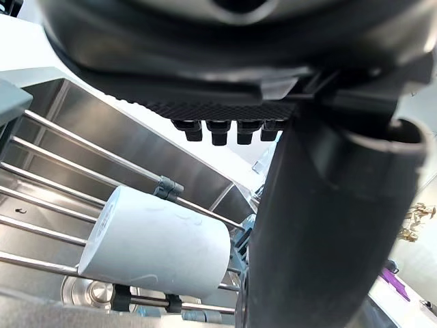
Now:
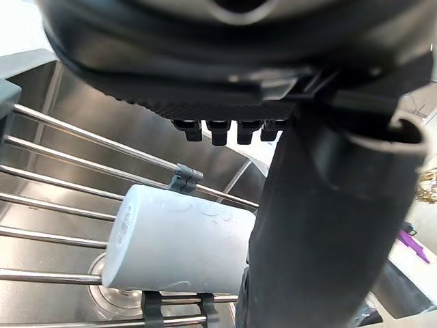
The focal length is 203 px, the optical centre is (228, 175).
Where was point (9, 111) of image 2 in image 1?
[20, 115]
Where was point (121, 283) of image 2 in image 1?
[94, 270]
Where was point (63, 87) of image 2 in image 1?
[68, 101]
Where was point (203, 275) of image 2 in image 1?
[170, 270]
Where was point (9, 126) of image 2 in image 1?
[17, 128]
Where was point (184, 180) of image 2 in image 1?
[165, 191]
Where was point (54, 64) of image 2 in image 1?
[62, 81]
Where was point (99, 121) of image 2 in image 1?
[96, 133]
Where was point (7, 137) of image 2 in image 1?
[12, 137]
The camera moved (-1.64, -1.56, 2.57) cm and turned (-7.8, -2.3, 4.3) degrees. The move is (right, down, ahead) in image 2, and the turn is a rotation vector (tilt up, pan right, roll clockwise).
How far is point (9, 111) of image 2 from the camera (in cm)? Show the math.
Same point in image 1: (20, 115)
Lens distortion: too large to triangulate
Depth by eye ≈ 15.0 cm
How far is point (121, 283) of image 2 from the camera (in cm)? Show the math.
Same point in image 1: (94, 270)
Lens distortion: small
Without the rotation = (94, 270) rotated by (7.8, 2.3, -4.3) degrees = (118, 245)
Disparity in y = 245 - 283 = -38 px
Pixels from centre = 245 - 175 = 70 px
Depth = (focal length · move down - pixels from centre · move ahead) / disparity = (203 · (-1.56) - 70 · 2.57) / (-38) = (-316.68 - 179.9) / (-38) = -496.58 / (-38) = 13.1 cm
